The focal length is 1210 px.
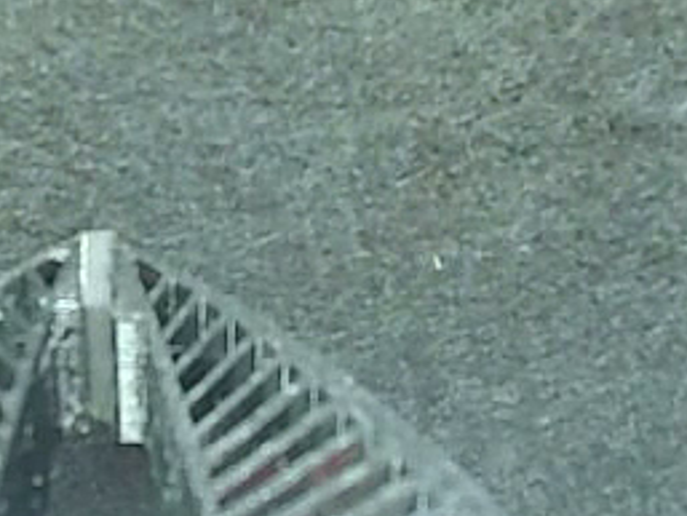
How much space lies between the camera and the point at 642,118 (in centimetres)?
13.7

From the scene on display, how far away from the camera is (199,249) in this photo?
0.444ft

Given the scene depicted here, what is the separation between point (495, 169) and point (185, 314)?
4.1cm

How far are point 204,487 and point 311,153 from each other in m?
0.05

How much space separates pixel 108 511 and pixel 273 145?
0.04 metres

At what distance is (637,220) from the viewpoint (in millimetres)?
138

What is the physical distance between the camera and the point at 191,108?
0.13m

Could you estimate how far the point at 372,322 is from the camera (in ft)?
0.45

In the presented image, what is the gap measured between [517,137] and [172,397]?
0.169 feet

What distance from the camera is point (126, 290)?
0.394 feet

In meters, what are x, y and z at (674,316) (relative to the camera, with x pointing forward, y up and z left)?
(0.139, -0.006, -0.036)

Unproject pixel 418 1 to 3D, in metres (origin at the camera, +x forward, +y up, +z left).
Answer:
(0.135, 0.029, -0.008)

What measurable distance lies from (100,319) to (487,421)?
4.5cm

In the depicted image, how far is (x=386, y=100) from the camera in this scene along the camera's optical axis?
136 millimetres

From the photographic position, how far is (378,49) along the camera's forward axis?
0.14 metres

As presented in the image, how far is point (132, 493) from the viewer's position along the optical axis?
137 mm

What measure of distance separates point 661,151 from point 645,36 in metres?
0.01

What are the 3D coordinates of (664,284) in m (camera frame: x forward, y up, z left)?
(0.139, -0.003, -0.035)
